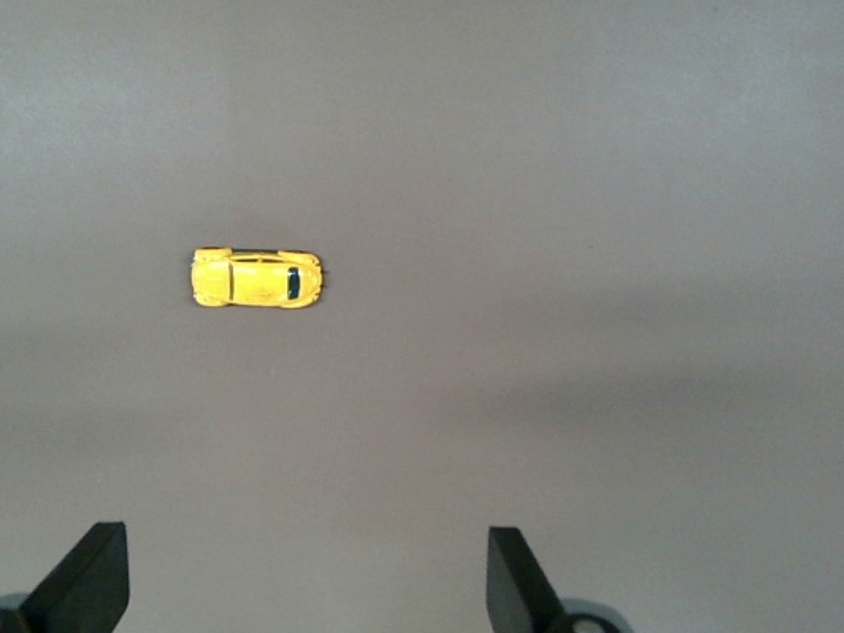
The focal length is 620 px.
gripper aperture needed for the yellow car?
[A] 1.2 in [B] 1.8 in
B
The yellow car length?
[A] 8.8 in [B] 4.1 in
B
